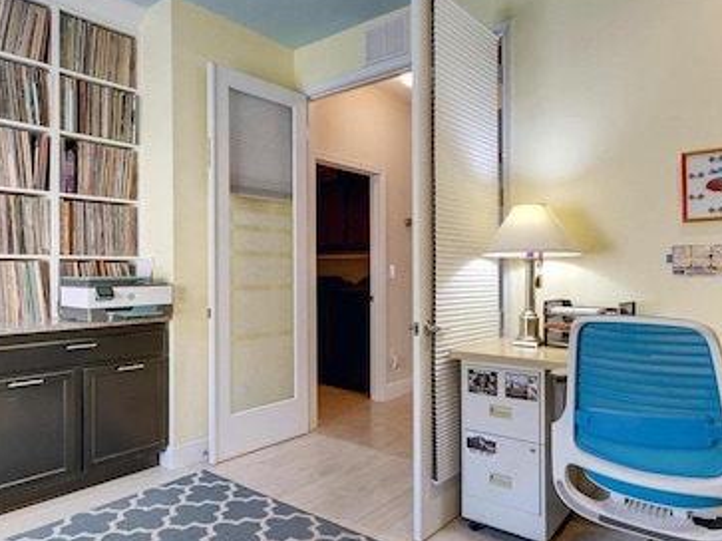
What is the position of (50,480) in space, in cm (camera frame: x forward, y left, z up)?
(251, 152, -103)

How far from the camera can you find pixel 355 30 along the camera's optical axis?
3.35m

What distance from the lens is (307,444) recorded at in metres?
3.35

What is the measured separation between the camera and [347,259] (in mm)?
5251

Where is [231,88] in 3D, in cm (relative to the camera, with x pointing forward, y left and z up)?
(311, 79, 112)

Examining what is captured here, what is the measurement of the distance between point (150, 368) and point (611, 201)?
2.62 metres

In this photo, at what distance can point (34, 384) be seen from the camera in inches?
97.0

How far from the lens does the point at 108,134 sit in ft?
10.0

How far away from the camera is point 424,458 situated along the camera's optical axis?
2120 mm

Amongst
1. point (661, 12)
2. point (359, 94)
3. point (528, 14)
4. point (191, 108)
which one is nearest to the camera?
point (661, 12)

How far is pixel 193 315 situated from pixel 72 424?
84cm

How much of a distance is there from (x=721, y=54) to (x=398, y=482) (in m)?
2.53

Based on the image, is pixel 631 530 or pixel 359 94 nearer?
pixel 631 530

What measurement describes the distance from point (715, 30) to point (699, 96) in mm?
275

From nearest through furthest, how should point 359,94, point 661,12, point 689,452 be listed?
point 689,452 < point 661,12 < point 359,94

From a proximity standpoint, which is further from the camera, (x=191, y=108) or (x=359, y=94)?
(x=359, y=94)

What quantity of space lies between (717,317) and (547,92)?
51.9 inches

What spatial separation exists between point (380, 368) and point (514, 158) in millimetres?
2509

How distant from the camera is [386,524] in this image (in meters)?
2.27

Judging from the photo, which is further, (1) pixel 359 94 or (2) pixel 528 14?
(1) pixel 359 94

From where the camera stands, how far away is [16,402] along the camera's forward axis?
241 cm

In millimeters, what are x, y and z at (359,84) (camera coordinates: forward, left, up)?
(3367, 9, 1253)

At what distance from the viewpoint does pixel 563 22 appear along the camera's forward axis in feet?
8.15
